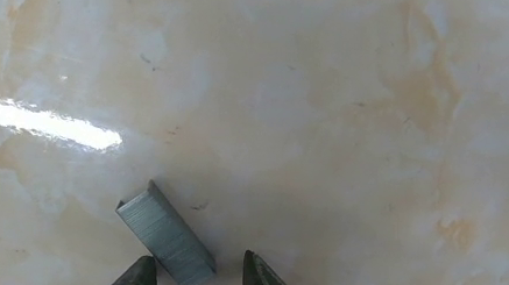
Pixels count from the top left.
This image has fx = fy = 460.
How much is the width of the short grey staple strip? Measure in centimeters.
about 1.4 cm
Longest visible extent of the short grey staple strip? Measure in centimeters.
about 3.5 cm
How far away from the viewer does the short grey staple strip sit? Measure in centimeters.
about 14.0 cm
